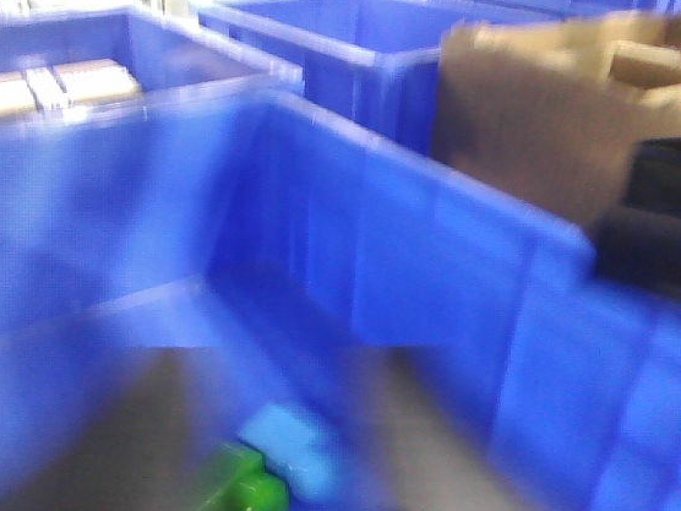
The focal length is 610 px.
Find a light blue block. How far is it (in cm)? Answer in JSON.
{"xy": [295, 452], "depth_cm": 34.6}
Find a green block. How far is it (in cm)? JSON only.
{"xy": [246, 498], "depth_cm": 32.5}
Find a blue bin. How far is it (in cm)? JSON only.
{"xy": [412, 264], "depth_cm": 39.3}
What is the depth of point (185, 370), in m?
0.111
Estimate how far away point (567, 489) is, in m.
0.329
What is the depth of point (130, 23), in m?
0.857
